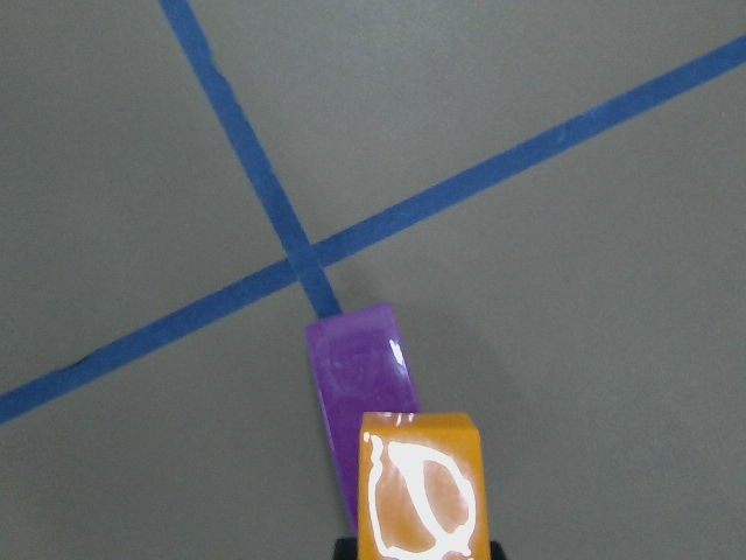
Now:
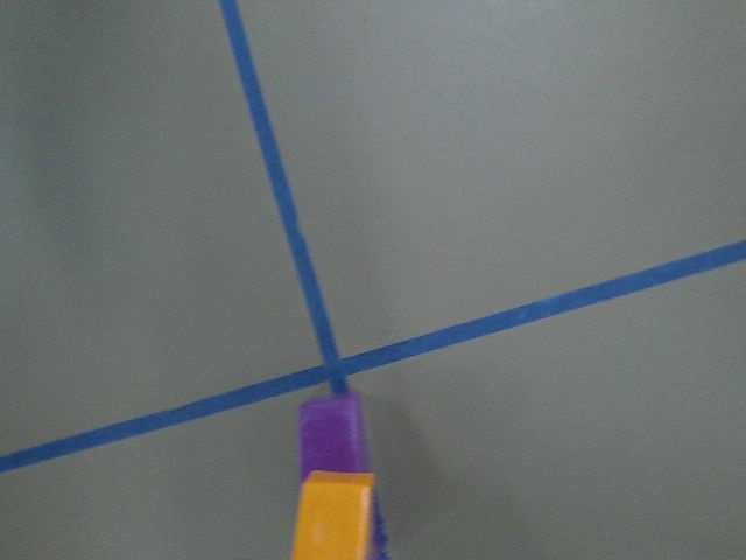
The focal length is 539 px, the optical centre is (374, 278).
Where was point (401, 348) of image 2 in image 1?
[396, 214]
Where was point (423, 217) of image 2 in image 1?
[397, 21]
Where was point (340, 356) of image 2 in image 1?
[310, 241]
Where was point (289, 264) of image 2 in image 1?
[210, 119]
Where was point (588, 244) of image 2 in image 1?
[632, 25]
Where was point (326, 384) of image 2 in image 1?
[298, 285]
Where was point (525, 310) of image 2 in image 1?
[562, 130]
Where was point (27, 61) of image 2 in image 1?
out of view
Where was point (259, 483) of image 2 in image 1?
[217, 452]
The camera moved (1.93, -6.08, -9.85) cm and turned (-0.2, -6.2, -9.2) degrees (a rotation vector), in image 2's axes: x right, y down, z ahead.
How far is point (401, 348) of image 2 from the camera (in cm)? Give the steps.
Same point in image 1: (396, 214)
Lens distortion: small
Without the rotation = (396, 214) rotated by (0.2, 6.2, 9.2) degrees = (465, 220)
Parallax in y = 220 - 348 = -128 px
Pixels from centre = 220 - 278 = -58 px
Depth = (focal length * move down - pixels from centre * move ahead) / parallax = (539 * (-6.08) - (-58) * (-9.85)) / (-128) = (-3277.12 - 571.3) / (-128) = -3848.42 / (-128) = 30.1 cm
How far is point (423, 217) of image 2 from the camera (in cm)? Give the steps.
Same point in image 1: (397, 21)
Lens distortion: small
Without the rotation = (397, 21) rotated by (0.2, 6.2, 9.2) degrees = (498, 27)
Parallax in y = 27 - 217 = -190 px
Pixels from centre = 27 - 278 = -251 px
Depth = (focal length * move down - pixels from centre * move ahead) / parallax = (539 * (-6.08) - (-251) * (-9.85)) / (-190) = (-3277.12 - 2472.35) / (-190) = -5749.47 / (-190) = 30.3 cm
